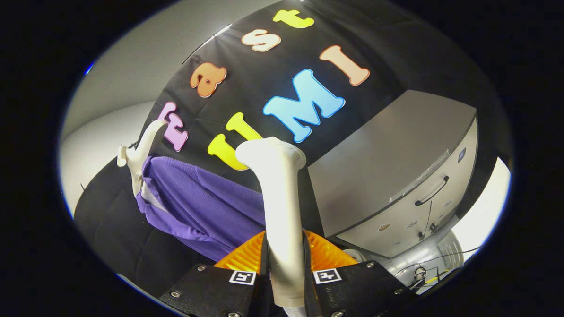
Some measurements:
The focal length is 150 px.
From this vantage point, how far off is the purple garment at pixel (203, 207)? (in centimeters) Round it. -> about 31 cm
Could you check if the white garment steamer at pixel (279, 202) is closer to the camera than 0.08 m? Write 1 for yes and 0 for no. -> 0
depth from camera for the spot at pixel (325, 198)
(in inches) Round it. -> about 15 in
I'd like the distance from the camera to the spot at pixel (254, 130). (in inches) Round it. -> about 31 in
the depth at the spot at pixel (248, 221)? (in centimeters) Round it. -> about 32 cm
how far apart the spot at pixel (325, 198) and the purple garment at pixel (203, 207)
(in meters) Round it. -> about 0.31 m
